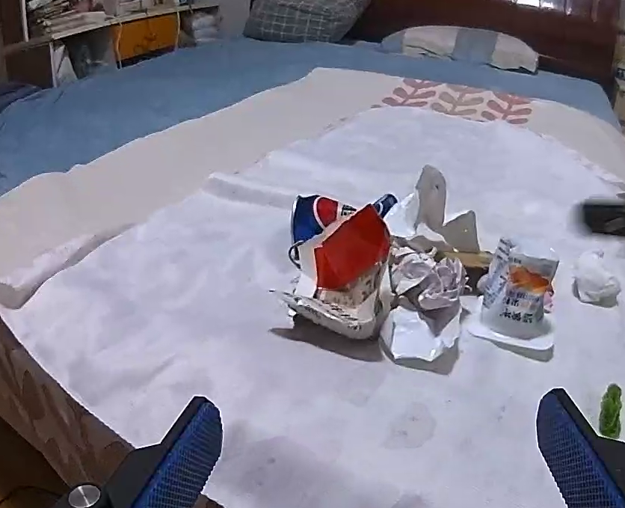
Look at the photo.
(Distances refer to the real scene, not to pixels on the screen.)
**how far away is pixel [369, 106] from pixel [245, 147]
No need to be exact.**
37cm.

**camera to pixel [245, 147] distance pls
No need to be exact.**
75cm.

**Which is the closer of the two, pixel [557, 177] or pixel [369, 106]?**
Pixel [557, 177].

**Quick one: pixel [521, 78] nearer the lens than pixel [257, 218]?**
No.

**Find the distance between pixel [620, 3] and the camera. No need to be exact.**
144cm.

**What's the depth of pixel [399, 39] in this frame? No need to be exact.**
173cm.

